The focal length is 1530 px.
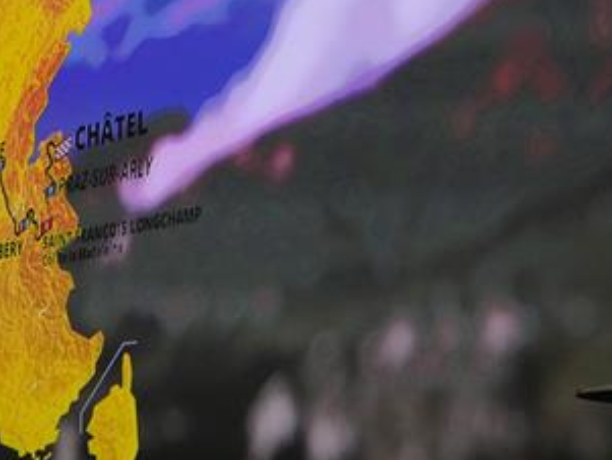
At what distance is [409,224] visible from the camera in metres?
4.60

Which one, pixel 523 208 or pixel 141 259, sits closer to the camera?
pixel 523 208

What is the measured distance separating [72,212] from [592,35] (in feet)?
6.60

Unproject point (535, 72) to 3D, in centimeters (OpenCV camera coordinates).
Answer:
(66, -45, 443)

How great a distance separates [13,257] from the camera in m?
5.52

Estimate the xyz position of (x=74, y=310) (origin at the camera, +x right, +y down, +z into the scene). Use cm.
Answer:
(-81, 28, 532)

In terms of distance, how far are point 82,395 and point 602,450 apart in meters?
1.89

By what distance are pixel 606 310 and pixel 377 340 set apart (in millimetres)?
732

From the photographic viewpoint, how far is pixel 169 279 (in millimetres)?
5118

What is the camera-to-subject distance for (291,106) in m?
4.88

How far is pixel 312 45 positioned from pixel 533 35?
2.50ft

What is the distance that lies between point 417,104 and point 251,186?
2.13 ft

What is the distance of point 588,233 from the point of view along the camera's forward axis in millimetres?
4275

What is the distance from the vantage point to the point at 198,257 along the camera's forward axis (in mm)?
5059

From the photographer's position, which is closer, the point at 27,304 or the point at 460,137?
the point at 460,137

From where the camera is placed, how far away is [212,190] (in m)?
5.05

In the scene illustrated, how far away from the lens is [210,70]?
16.7ft

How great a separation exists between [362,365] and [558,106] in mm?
959

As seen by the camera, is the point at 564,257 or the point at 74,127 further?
the point at 74,127

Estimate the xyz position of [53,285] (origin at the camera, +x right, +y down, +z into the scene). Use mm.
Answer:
(-891, 198, 5384)

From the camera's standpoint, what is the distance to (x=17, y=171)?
5.58 meters
